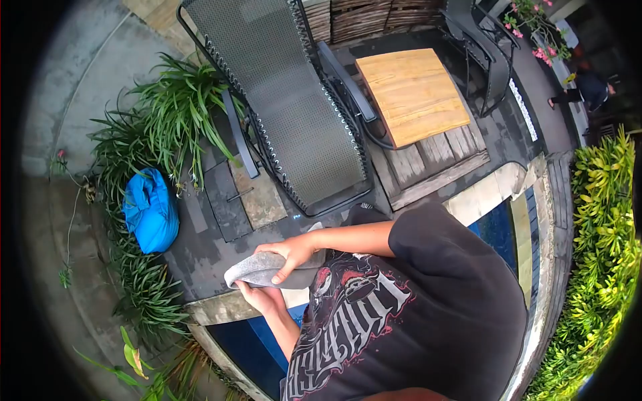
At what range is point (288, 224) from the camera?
1439 millimetres

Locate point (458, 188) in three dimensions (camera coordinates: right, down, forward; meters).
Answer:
(1.006, -0.029, 1.443)

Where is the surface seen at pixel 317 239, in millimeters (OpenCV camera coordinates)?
(-33, 95, 402)

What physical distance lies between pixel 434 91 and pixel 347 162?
0.636 m

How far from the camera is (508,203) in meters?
1.674

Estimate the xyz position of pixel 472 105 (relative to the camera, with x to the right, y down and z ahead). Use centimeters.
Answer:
(125.1, -77.7, 143.2)

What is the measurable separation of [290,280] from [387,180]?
1.155m

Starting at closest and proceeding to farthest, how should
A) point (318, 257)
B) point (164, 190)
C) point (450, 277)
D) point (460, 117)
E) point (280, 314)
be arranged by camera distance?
point (450, 277) → point (280, 314) → point (318, 257) → point (460, 117) → point (164, 190)

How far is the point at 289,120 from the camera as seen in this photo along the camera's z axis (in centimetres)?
107.8

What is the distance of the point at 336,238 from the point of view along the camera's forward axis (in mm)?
398

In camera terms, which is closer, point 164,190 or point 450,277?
point 450,277

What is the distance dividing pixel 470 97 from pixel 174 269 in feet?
10.685

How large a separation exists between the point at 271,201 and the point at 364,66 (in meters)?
1.118

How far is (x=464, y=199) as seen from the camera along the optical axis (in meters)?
1.448

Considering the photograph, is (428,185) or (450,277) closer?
(450,277)

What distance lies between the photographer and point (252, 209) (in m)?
1.486

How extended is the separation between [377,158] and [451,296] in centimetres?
135.3

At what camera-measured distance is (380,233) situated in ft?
1.241

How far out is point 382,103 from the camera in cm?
92.5

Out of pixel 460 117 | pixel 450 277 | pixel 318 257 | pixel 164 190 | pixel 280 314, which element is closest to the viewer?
pixel 450 277

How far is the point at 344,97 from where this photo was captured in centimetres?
107.7

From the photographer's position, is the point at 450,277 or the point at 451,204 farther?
the point at 451,204

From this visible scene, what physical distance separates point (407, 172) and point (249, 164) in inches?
43.26
